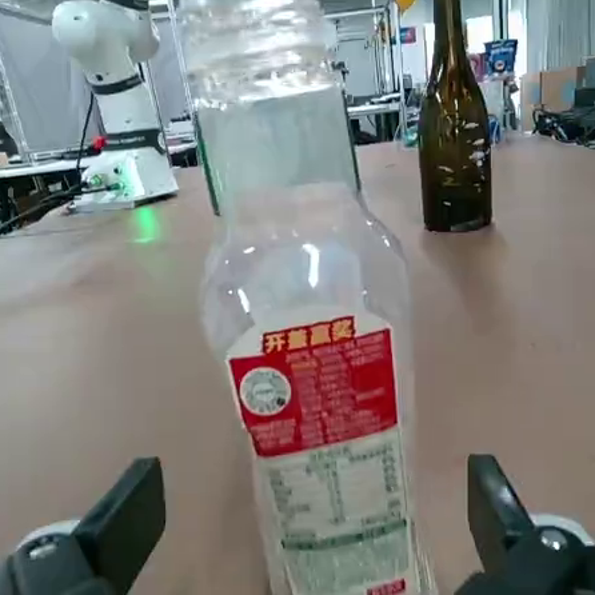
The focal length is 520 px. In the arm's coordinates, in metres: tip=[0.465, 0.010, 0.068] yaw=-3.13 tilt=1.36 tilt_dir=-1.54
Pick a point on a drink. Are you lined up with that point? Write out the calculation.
Drink: at (307, 356)
Where the gripper would land if lowered vertically: (320, 458)
Offset right in the image ≈ 0.003 m
Offset up in the image ≈ -0.015 m (measured parallel to the ground, though from here the point appears above the landing spot)
Image right, in the arm's axes = (cos(yaw), sin(yaw)) = (cos(-3.13), sin(-3.13)) = (-1.000, -0.012)
Image up, in the arm's axes = (-sin(yaw), cos(yaw)) = (0.012, -1.000)
Move = offset right × image right + offset up × image up = 0.003 × (-1.000, -0.012) + (-0.015) × (0.012, -1.000) = (-0.003, 0.015) m
New position = tip + move = (0.465, 0.010) + (-0.003, 0.015) = (0.462, 0.025) m
Length of the move = √((-0.003)² + 0.015²) = 0.015 m
Lined up (within 0.02 m)? 0.015 < 0.02, so yes
